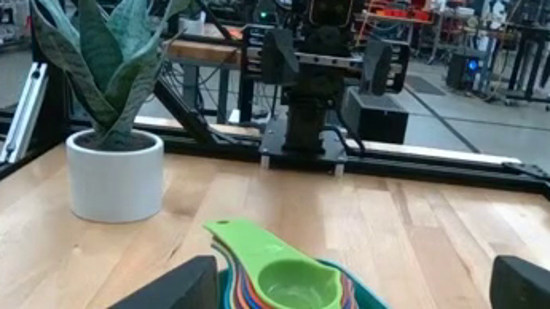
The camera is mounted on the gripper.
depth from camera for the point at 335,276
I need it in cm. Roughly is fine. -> 31 cm
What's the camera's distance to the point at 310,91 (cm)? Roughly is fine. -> 71 cm
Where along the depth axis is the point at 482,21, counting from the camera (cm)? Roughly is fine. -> 490 cm
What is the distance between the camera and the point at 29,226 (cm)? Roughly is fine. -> 50 cm
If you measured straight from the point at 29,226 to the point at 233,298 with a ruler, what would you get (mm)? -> 285 mm
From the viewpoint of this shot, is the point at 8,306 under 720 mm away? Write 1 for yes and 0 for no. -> 1
